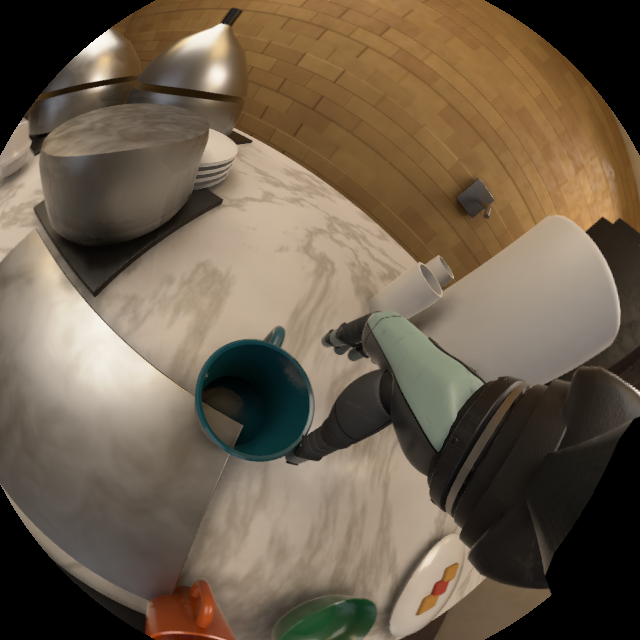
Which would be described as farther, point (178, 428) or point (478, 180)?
point (478, 180)

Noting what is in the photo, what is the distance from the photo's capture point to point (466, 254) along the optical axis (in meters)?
1.30

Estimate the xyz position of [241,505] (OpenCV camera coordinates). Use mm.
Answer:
(-79, 187, 152)

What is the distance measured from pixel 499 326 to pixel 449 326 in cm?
9.9

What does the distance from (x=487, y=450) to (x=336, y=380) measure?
0.861 feet

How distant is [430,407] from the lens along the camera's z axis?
66 millimetres

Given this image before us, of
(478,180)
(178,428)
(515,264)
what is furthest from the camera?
(478,180)

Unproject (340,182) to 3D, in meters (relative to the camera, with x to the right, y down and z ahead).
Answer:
(0.138, -0.925, 1.253)

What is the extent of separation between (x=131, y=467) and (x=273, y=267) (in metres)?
0.32

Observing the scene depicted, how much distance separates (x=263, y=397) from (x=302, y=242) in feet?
0.98

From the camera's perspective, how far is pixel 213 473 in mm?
140

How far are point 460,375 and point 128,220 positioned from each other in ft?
1.05

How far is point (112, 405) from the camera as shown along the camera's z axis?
0.11 meters

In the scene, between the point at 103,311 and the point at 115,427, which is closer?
the point at 115,427

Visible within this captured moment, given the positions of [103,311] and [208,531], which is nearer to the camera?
[208,531]

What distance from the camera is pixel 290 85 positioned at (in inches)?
31.09

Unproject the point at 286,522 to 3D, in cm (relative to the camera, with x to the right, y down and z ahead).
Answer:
(-3.7, 22.2, 16.2)

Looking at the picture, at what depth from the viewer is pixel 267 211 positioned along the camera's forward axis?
392 millimetres

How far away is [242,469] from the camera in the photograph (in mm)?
174

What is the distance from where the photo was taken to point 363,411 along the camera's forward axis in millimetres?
93

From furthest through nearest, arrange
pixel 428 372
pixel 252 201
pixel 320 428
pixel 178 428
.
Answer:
pixel 252 201, pixel 178 428, pixel 320 428, pixel 428 372

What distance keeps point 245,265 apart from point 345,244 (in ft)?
0.92

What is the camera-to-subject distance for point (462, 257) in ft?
4.38
